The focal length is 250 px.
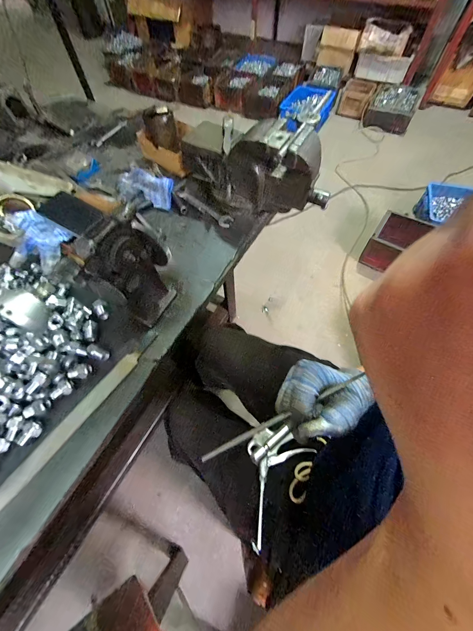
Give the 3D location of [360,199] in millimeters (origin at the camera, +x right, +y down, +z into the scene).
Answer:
(759, -711, 1542)

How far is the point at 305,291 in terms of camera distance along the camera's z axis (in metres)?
1.223

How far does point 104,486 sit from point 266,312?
32.75 inches

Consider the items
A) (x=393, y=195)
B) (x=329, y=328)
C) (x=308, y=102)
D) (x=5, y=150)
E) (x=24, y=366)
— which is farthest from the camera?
(x=308, y=102)

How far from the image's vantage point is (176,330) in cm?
44.9

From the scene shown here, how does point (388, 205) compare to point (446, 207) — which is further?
point (388, 205)

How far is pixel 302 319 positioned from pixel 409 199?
1.187m

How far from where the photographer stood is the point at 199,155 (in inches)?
21.29

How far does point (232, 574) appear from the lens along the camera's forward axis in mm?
716

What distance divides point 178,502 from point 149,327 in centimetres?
67.6

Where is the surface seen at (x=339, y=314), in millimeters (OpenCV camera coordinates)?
(472, -4, 1160)

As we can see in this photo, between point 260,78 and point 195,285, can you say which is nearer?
point 195,285

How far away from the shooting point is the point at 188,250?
0.548 m

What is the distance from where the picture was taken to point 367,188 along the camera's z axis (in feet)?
5.251

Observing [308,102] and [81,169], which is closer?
[81,169]

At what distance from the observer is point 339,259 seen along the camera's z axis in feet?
4.297

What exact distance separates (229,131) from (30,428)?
0.627 metres

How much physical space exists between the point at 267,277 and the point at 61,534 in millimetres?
1117

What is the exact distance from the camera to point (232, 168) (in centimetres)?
52.3

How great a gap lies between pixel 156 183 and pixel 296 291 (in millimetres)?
817

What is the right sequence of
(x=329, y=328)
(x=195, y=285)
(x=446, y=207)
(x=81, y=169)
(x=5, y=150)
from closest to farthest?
(x=195, y=285) → (x=81, y=169) → (x=5, y=150) → (x=329, y=328) → (x=446, y=207)

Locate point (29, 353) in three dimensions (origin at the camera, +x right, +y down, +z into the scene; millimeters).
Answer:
(-305, 56, 371)

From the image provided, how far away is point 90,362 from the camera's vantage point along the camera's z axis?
399 millimetres
